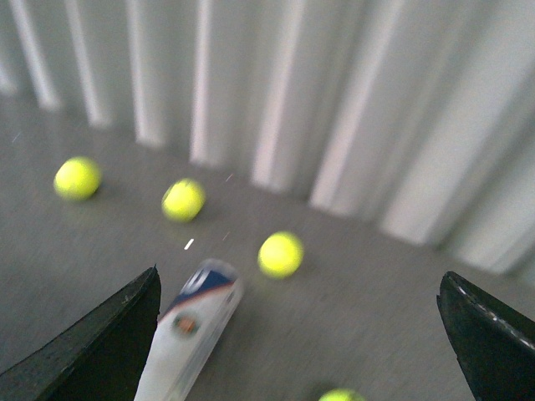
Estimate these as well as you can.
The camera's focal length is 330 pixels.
Operator: In the direction the fingers point, how far is the can seen at column 188, row 335 ahead of the jaws, in inches?
Robot: 6.2 inches more.
Operator: Quick one: lateral offset from the jaws to the can seen at column 188, row 335, in inches?
Robot: 3.6 inches left to line up with the can seen at column 188, row 335.
Operator: Which vertical way does the arm shift, in its camera's picture, to aim straight at the can seen at column 188, row 335?
Robot: That's a move down.
